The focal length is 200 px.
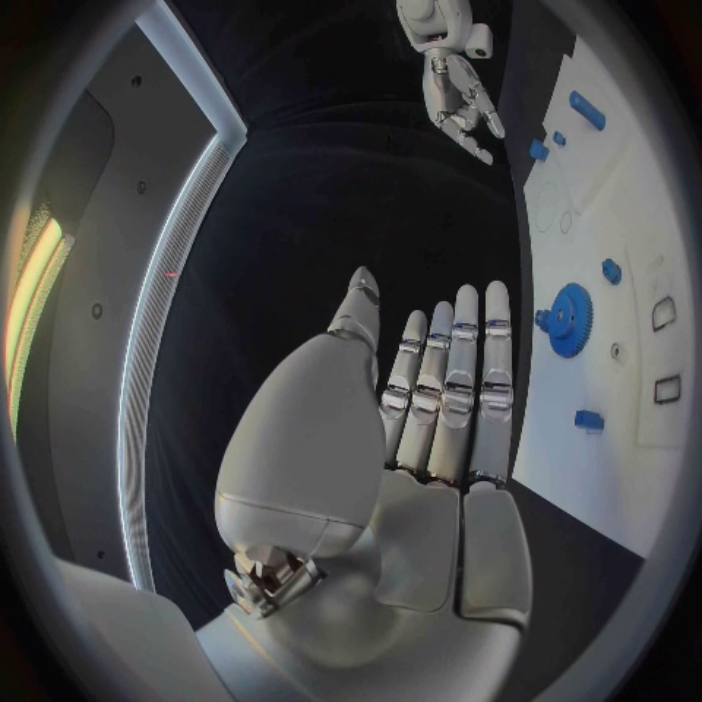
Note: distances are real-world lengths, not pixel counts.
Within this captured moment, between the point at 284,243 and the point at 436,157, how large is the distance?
69.6 cm

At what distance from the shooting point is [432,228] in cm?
58.3

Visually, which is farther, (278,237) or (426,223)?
(278,237)

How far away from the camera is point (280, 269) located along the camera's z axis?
68.3 cm

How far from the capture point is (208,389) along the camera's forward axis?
2.158 ft

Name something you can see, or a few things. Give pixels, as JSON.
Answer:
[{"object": "gear", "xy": [568, 310]}]

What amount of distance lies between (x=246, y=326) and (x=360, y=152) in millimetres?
771

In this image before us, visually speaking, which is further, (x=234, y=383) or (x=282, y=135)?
(x=282, y=135)

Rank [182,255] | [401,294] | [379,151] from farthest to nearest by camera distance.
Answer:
[182,255]
[379,151]
[401,294]

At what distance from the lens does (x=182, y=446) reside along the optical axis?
24.96 inches

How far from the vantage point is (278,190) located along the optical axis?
0.793m

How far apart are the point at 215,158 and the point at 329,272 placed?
1236mm

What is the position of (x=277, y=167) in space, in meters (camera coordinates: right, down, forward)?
(-0.409, -0.782, 0.849)

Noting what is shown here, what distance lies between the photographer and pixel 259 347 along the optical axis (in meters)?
0.637

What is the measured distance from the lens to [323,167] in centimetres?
75.9

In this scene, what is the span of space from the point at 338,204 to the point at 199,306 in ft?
2.378

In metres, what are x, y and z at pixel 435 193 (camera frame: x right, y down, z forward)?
(0.294, -0.458, 0.609)

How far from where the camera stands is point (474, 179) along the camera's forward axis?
594 millimetres
